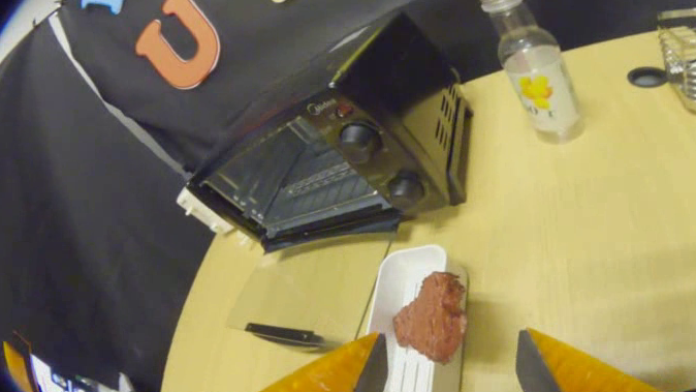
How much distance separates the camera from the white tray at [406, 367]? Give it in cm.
About 25.2cm
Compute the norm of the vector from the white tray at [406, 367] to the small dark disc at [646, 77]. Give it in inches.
About 18.1in
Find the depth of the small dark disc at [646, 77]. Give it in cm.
About 25.4cm
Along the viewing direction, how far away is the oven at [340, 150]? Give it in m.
About 0.304m
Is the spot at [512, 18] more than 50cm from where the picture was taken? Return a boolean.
False
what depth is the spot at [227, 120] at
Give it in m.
About 0.889m
